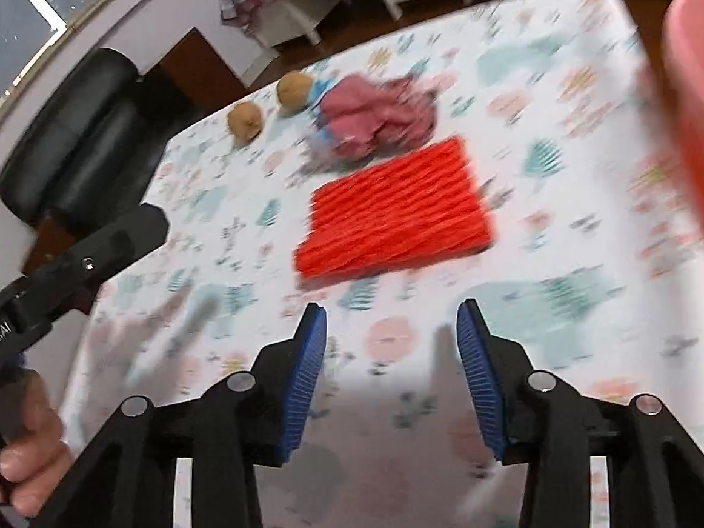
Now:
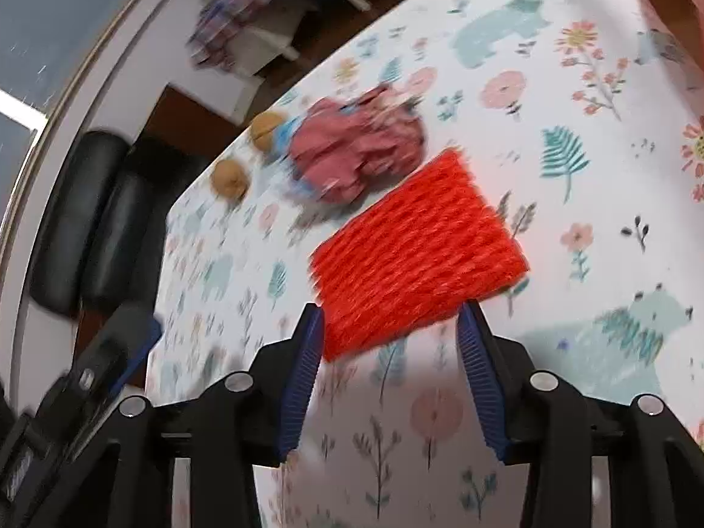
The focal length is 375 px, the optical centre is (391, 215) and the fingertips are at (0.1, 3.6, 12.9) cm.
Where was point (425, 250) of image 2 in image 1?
[416, 205]
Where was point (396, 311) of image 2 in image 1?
[378, 246]
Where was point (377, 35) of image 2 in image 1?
[414, 35]
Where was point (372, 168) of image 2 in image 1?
[386, 135]
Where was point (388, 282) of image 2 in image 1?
[378, 222]
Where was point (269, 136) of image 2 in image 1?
[298, 91]
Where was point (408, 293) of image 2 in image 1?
[392, 233]
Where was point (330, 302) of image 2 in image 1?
[321, 230]
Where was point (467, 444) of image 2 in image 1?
[414, 368]
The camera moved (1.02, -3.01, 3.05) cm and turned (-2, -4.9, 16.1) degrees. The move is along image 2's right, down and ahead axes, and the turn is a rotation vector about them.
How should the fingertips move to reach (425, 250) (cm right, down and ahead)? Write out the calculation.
Same point in image 1: (416, 205)
Lens distortion: small
Without the rotation = (416, 205) rotated by (2, 4.9, -16.1) degrees = (442, 181)
Shift in y = 181 - 250 = -69 px
Pixels from centre = 181 - 215 = -34 px
Depth = (focal length * move down - pixels from centre * move ahead) / shift = (375 * (-3.01) - (-34) * 3.05) / (-69) = (-1128.75 - (-103.7)) / (-69) = -1025.05 / (-69) = 14.9 cm
Right of the camera = (x - centre x) * depth / focal length = (425 - 391) * 14.9 / 375 = 1.4 cm
Down from the camera = (y - centre y) * depth / focal length = (250 - 215) * 14.9 / 375 = 1.4 cm
From the fingertips = (right, down, depth) - fingertips = (1.4, 1.4, 14.9) - (0.1, 3.6, 12.9) = (1.3, -2.2, 2.0) cm
Would closing now pinch that exact spot? no
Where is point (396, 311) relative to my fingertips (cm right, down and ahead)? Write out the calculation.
Same point in image 1: (378, 246)
Lens distortion: small
Without the rotation = (378, 246) rotated by (2, 4.9, -16.1) degrees = (417, 231)
Shift in y = 231 - 311 = -80 px
Pixels from centre = 231 - 215 = 16 px
Depth = (focal length * move down - pixels from centre * move ahead) / shift = (375 * (-3.01) - 16 * 3.05) / (-80) = (-1128.75 - 48.8) / (-80) = -1177.55 / (-80) = 14.7 cm
Right of the camera = (x - centre x) * depth / focal length = (396 - 391) * 14.7 / 375 = 0.2 cm
Down from the camera = (y - centre y) * depth / focal length = (311 - 215) * 14.7 / 375 = 3.8 cm
From the fingertips = (right, down, depth) - fingertips = (0.2, 3.8, 14.7) - (0.1, 3.6, 12.9) = (0.1, 0.2, 1.8) cm
Would closing now pinch that exact spot? no
